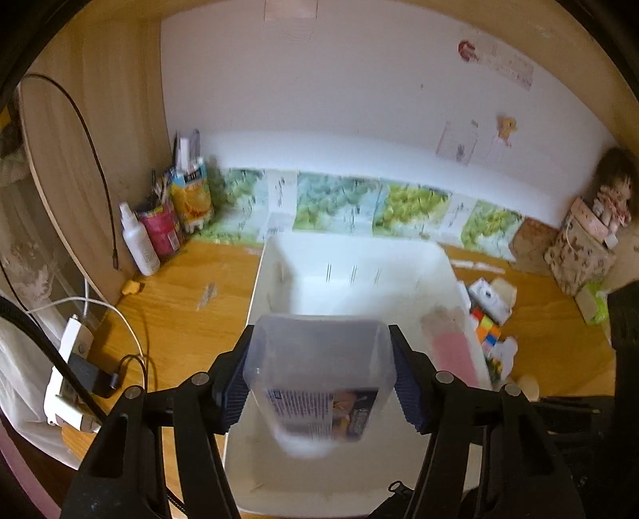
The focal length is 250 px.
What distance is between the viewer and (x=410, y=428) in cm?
21.9

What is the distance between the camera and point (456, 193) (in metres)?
0.424

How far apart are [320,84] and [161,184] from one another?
300mm

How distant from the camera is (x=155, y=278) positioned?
35.6 cm

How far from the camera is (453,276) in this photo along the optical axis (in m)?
0.277

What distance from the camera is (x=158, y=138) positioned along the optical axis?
352mm

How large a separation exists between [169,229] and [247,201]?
7.03 inches

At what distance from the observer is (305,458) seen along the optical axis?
0.641 ft

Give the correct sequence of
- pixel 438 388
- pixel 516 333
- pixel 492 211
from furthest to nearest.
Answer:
pixel 492 211 > pixel 516 333 > pixel 438 388

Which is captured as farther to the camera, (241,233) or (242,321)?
(241,233)

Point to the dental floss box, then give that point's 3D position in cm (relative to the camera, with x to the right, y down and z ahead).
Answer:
(319, 378), at (0.0, 4.0, 7.5)

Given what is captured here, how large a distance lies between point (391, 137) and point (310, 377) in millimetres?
409

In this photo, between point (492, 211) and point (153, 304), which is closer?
point (153, 304)

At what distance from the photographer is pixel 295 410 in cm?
8.1

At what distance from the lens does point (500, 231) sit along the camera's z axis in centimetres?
46.3

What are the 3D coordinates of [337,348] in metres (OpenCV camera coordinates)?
(0.006, 0.031, 0.082)

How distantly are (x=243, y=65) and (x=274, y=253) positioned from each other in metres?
0.324

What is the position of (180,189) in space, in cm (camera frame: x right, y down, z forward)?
(-24.1, -12.3, 36.5)
